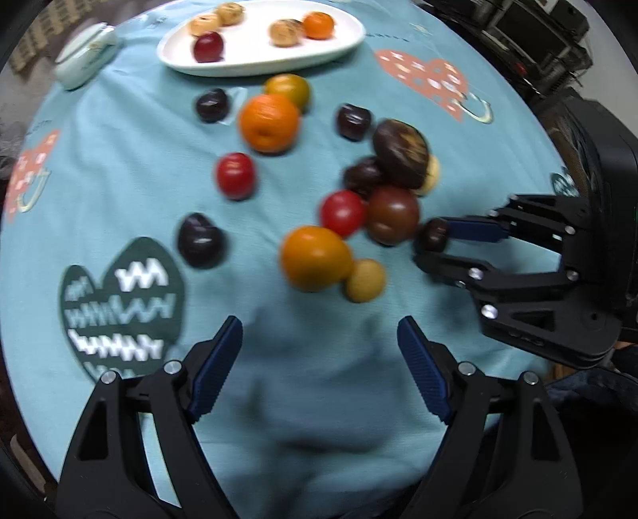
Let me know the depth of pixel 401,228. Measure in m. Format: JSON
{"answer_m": 0.145}
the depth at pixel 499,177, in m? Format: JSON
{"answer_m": 0.207}
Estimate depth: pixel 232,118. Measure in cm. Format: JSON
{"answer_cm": 18.0}
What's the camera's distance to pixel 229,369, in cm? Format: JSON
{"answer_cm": 9.3}
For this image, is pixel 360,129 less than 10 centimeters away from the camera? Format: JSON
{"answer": false}
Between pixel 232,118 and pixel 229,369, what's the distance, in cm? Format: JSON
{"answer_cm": 19.1}
